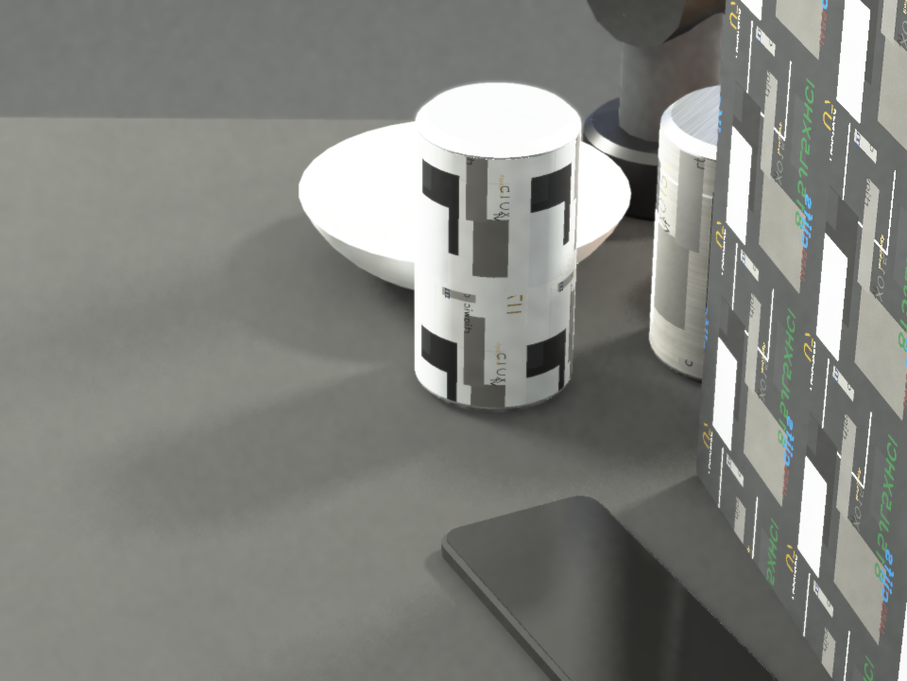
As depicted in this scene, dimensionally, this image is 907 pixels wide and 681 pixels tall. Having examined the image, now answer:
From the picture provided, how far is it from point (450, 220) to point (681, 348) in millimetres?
123

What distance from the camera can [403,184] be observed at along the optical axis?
1262mm

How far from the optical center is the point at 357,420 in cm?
110.3

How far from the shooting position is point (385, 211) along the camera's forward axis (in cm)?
125.0

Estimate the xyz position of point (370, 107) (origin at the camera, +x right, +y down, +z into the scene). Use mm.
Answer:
(-93, -261, 3013)

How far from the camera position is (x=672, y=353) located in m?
1.131

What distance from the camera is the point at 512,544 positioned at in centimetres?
101.0

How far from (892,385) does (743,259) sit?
0.133 meters

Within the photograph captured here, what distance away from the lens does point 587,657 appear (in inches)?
37.32

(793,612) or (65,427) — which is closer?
(793,612)

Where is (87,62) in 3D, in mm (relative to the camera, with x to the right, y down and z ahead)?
(-423, -321, 3113)

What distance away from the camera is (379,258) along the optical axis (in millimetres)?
1157

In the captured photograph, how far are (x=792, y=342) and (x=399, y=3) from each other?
2374mm

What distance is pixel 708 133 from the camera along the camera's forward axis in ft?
3.568

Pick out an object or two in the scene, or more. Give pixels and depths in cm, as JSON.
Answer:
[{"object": "can", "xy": [496, 245], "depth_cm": 106.7}]

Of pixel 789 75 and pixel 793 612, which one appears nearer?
pixel 789 75

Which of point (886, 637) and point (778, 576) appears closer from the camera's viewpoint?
point (886, 637)

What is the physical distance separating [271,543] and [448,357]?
123 mm
